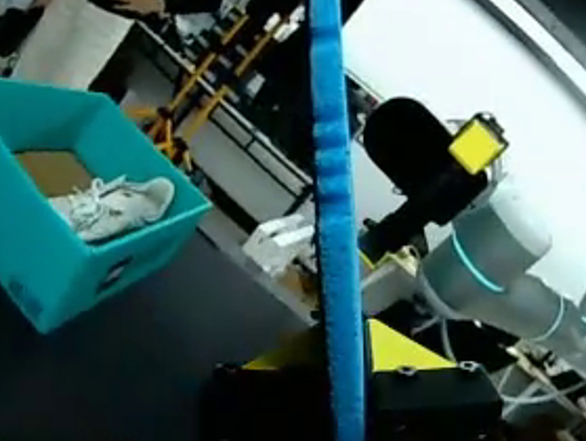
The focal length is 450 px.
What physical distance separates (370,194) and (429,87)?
2.896 feet

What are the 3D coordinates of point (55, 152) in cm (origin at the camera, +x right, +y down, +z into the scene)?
(-44.1, -10.8, 73.0)

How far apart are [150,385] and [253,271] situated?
0.522 meters

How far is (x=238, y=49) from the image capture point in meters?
2.663

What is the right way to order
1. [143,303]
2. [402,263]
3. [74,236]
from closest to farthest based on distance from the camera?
1. [74,236]
2. [143,303]
3. [402,263]

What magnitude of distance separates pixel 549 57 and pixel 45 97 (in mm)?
3326

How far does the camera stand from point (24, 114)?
583 millimetres

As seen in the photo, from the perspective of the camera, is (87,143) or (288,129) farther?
(288,129)

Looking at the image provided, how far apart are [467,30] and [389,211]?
4.800 feet

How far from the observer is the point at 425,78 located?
2.958m

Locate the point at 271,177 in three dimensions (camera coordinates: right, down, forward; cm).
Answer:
(-15.4, -31.0, 322.2)

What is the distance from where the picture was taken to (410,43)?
9.653 ft

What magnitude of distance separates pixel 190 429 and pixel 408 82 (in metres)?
2.933

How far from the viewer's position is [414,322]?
266.2 centimetres

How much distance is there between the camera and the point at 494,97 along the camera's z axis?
2890 mm

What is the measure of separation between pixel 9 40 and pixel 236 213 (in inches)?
82.47

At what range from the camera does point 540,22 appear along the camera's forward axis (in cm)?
242.0

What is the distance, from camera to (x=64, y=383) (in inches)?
16.26

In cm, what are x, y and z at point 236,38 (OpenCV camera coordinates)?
(-38.1, -113.2, 262.9)

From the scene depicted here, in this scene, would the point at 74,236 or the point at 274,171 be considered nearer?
the point at 74,236

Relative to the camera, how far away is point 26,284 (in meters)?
0.428

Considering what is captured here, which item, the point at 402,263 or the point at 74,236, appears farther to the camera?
the point at 402,263

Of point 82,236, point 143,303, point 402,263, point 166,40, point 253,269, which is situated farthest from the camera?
point 166,40
